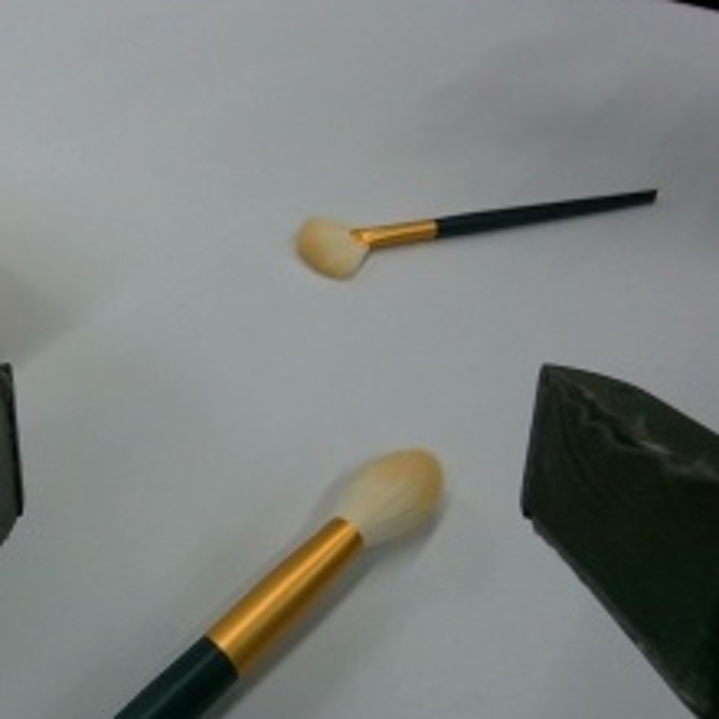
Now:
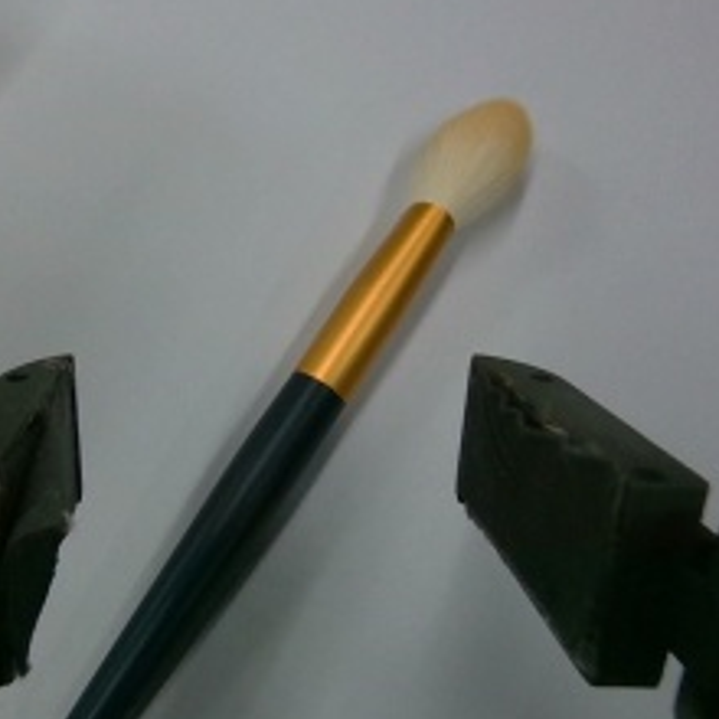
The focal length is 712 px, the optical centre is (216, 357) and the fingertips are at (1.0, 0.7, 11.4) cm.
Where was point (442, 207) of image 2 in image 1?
[355, 526]
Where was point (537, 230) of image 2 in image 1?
[440, 562]
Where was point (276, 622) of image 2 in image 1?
out of view
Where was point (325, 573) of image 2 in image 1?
out of view
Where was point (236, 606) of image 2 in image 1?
out of view
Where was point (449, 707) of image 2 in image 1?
out of view
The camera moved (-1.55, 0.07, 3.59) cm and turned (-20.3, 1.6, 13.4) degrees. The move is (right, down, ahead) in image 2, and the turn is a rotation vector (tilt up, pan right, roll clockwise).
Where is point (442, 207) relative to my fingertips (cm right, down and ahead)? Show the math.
In image 1: (355, 526)
Lens distortion: small
Without the rotation = (355, 526) rotated by (20.3, -1.6, -13.4) degrees = (338, 238)
Parallax in x = 338 - 442 = -104 px
Pixels from centre = 338 - 216 = 122 px
Depth = (focal length * move right - pixels from centre * move ahead) / parallax = (712 * (-1.55) - 122 * 3.59) / (-104) = (-1103.6 - 437.98) / (-104) = -1541.58 / (-104) = 14.8 cm
Right of the camera = (x - centre x) * depth / focal length = (442 - 216) * 14.8 / 712 = 4.7 cm
Down from the camera = (y - centre y) * depth / focal length = (207 - 357) * 14.8 / 712 = -3.1 cm
From the fingertips = (right, down, depth) - fingertips = (4.7, -3.1, 14.8) - (1.0, 0.7, 11.4) = (3.7, -3.8, 3.4) cm
Is that point where the fingertips would close? no
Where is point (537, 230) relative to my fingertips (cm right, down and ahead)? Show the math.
In image 1: (440, 562)
Lens distortion: small
Without the rotation = (440, 562) rotated by (20.3, -1.6, -13.4) degrees = (424, 253)
Parallax in x = 424 - 537 = -113 px
Pixels from centre = 424 - 216 = 208 px
Depth = (focal length * move right - pixels from centre * move ahead) / parallax = (712 * (-1.55) - 208 * 3.59) / (-113) = (-1103.6 - 746.72) / (-113) = -1850.32 / (-113) = 16.4 cm
Right of the camera = (x - centre x) * depth / focal length = (537 - 216) * 16.4 / 712 = 7.4 cm
Down from the camera = (y - centre y) * depth / focal length = (230 - 357) * 16.4 / 712 = -2.9 cm
From the fingertips = (right, down, depth) - fingertips = (7.4, -2.9, 16.4) - (1.0, 0.7, 11.4) = (6.4, -3.6, 5.0) cm
Is that point where the fingertips would close? no
